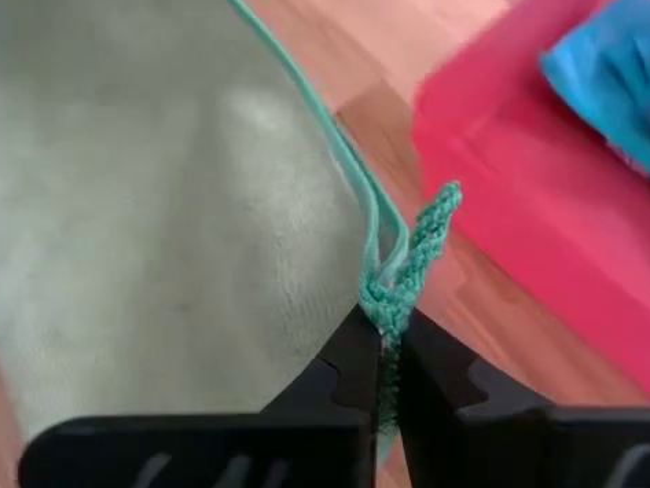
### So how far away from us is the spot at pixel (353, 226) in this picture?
215 millimeters.

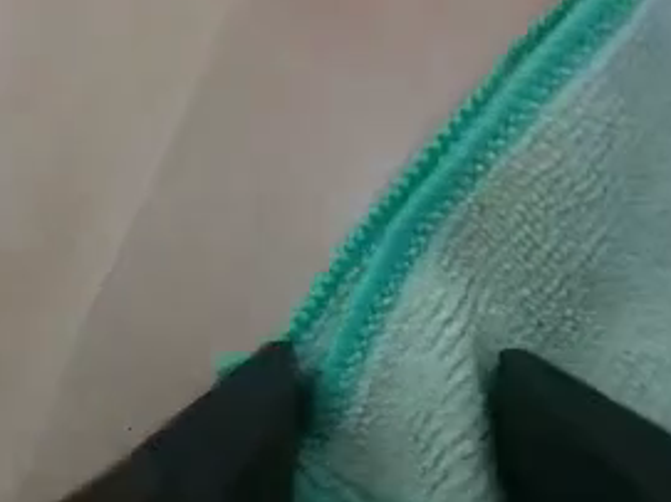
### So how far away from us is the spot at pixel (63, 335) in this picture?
87 millimeters.

